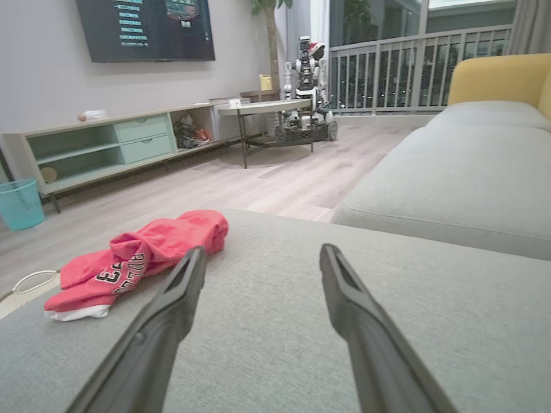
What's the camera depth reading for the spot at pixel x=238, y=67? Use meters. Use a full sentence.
In this image, the depth of the spot at pixel x=238, y=67 is roughly 3.23 m.
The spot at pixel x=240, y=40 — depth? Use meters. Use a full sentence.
The distance from the camera to the spot at pixel x=240, y=40 comes out to 3.20 m.
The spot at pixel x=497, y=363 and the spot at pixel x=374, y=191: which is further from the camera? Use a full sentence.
Comparing the spot at pixel x=374, y=191 and the spot at pixel x=497, y=363, the more distant object is the spot at pixel x=374, y=191.
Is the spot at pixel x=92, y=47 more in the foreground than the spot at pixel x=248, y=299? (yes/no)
No
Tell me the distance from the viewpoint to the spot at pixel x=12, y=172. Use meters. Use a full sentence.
The estimated depth of the spot at pixel x=12, y=172 from the camera is 1.69 m.
